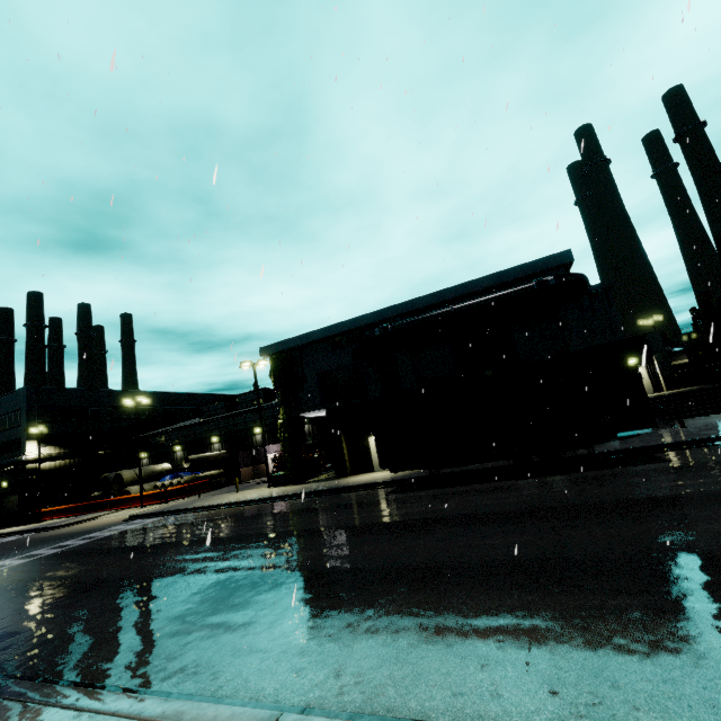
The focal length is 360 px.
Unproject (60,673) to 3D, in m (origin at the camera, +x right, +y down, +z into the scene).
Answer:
(-5.05, 5.25, 6.06)

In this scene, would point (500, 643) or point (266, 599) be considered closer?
point (500, 643)

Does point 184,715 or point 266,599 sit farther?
point 266,599

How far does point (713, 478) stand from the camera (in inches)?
391

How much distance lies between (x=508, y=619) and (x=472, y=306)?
18397 millimetres

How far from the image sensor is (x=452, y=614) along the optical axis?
557cm

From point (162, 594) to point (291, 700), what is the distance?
253 inches

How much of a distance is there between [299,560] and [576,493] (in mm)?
8399

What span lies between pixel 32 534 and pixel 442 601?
3764cm

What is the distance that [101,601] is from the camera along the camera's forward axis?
30.7 feet

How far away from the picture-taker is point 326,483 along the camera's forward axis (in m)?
23.4

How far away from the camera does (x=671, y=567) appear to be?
5734mm

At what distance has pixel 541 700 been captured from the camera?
3.67 meters

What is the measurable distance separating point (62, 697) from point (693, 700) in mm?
7321

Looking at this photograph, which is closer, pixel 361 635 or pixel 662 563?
pixel 361 635

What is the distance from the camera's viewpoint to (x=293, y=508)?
17.9 m

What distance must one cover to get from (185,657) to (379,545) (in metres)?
5.02

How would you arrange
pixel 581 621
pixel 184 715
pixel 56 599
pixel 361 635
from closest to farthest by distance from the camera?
pixel 184 715 < pixel 581 621 < pixel 361 635 < pixel 56 599

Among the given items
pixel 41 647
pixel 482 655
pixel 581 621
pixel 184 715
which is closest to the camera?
pixel 184 715

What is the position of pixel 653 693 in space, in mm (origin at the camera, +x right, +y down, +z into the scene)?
(2848, 3230, 3498)

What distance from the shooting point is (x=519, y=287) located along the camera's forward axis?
20750 mm

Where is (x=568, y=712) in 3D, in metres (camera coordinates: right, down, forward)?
(2.00, 3.39, 3.47)

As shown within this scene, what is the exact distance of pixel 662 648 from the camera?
160 inches
